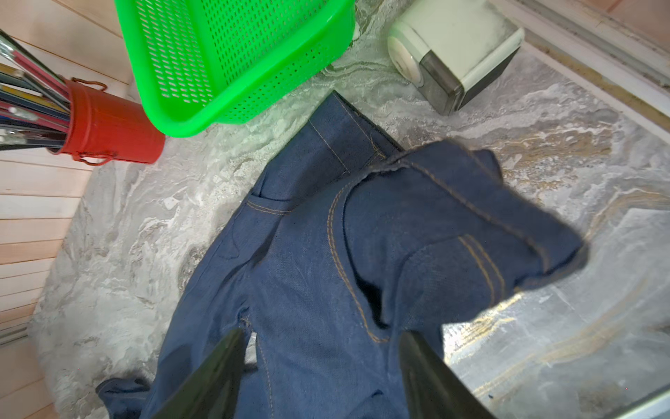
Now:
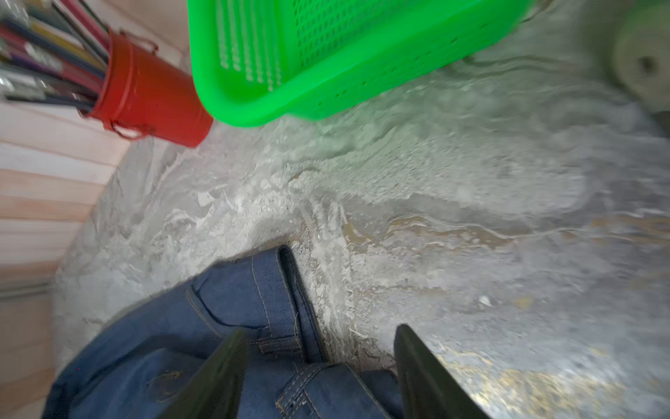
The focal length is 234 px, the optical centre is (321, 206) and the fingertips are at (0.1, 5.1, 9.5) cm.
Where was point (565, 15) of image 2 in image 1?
[374, 35]
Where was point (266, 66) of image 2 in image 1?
[199, 90]
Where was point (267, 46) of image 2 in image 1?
[197, 76]
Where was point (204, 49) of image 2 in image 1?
[147, 85]
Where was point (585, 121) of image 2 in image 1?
[392, 97]
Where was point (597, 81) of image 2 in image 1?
[394, 73]
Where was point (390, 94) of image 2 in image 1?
[289, 97]
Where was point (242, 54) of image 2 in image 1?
[178, 85]
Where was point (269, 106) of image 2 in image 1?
[203, 120]
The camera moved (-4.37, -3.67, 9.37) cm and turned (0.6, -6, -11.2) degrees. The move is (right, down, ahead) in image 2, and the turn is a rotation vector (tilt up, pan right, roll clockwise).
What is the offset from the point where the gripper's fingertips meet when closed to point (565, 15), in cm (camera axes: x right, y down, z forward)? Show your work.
In image 1: (374, 35)
Lens distortion: small
Corrected for the turn = (374, 35) rotated by (-0.6, 6, 11.2) degrees = (433, 49)
Shift in x = 433 - 565 = -132 px
Pixels from centre = 433 - 321 = 112 px
Depth = (focal length * move right - pixels from centre * move ahead) / shift = (234 * (-4.37) - 112 * 9.37) / (-132) = (-1022.58 - 1049.44) / (-132) = -2072.02 / (-132) = 15.7 cm
Right of the camera: about 16.5 cm
Down from the camera: about -12.0 cm
Offset = (right, down, depth) - fingertips = (16.5, -12.0, 15.7) - (0.1, 5.1, 9.5) = (16.4, -17.1, 6.2) cm
If I closed now, would that point be between the fingertips? no
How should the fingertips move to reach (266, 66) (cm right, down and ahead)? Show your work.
In image 1: (199, 90)
Lens distortion: small, but non-square pixels can throw off triangulation
Depth by eye: about 23.7 cm
Right of the camera: about -5.6 cm
Down from the camera: about -13.2 cm
Offset = (right, down, depth) - fingertips = (-5.6, -13.2, 23.7) - (0.1, 5.1, 9.5) = (-5.7, -18.3, 14.2) cm
If I closed now, would that point be between the fingertips? no
